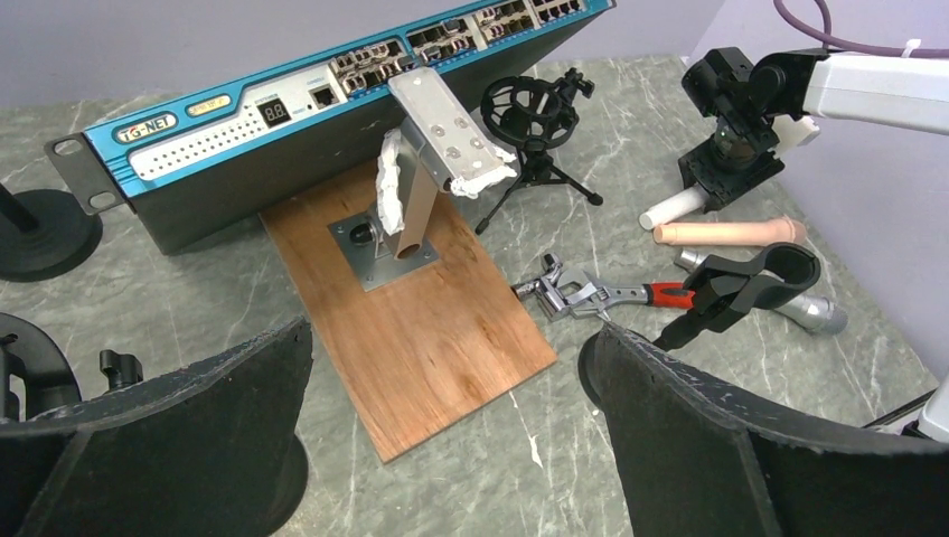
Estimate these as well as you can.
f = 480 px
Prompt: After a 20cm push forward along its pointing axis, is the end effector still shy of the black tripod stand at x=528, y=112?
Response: yes

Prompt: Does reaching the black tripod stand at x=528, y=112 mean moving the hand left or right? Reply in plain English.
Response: Relative to the gripper, the black tripod stand at x=528, y=112 is on the right.

